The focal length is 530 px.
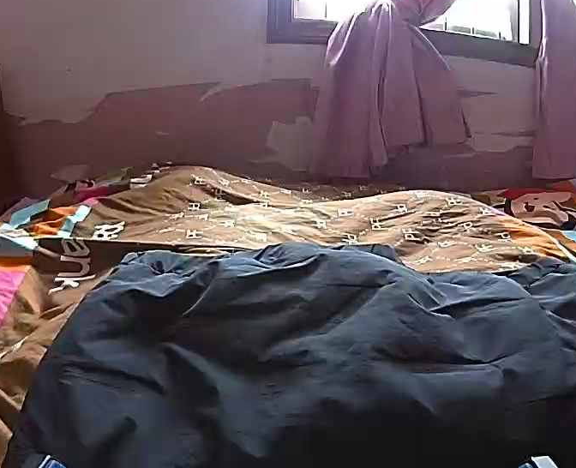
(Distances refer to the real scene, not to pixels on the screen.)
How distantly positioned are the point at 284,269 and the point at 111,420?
0.601 ft

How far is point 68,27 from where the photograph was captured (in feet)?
4.989

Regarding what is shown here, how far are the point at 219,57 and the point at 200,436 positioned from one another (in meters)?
1.461

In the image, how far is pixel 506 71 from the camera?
1.608 metres

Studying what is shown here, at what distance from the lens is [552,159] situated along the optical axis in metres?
1.603

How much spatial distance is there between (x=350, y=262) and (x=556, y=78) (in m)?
1.519

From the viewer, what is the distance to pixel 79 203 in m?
1.177

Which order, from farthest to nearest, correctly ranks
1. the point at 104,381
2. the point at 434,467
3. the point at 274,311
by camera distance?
the point at 274,311
the point at 104,381
the point at 434,467

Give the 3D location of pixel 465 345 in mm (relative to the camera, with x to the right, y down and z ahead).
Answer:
(124, 75, 346)

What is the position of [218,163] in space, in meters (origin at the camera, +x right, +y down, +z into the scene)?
(-0.218, -0.225, 1.648)

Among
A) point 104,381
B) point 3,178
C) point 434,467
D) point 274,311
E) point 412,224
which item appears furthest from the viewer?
point 3,178

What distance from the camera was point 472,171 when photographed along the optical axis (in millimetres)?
1654

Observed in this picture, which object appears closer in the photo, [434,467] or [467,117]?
[434,467]

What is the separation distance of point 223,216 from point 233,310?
572 millimetres

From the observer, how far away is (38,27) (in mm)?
1508

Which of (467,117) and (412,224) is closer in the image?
(412,224)

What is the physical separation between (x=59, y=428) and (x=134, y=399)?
0.054 metres

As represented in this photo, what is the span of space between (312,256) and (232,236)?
43.0 cm

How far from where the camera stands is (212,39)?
61.63 inches

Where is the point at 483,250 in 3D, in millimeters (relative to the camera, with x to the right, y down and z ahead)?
(312, 21, 805)

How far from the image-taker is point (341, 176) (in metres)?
1.581

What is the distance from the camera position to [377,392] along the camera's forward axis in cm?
29.7

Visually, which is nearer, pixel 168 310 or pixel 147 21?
pixel 168 310
